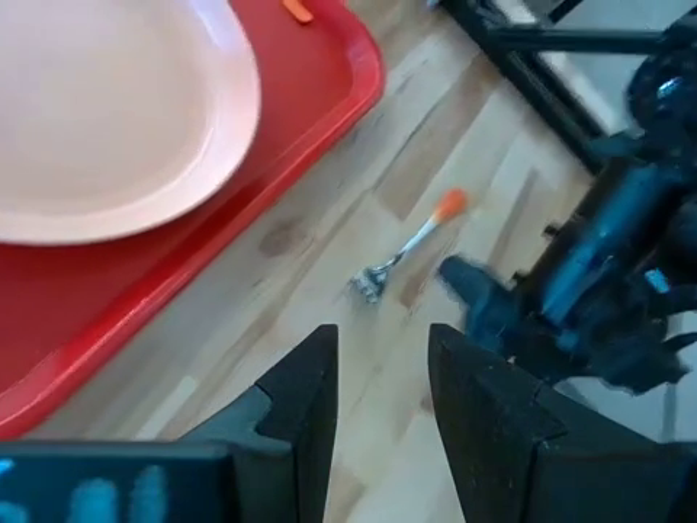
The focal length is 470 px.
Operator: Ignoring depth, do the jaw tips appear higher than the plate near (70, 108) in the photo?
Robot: No.
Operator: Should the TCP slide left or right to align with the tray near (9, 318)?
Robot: left
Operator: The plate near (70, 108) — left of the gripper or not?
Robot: Yes.
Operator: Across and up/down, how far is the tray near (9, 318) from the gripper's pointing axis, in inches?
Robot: left by 7.1, then down by 1.9
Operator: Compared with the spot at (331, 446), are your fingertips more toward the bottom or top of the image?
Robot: Top.
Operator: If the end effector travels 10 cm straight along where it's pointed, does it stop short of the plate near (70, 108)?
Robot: Yes.
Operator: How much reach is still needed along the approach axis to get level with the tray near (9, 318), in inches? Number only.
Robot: 4.5
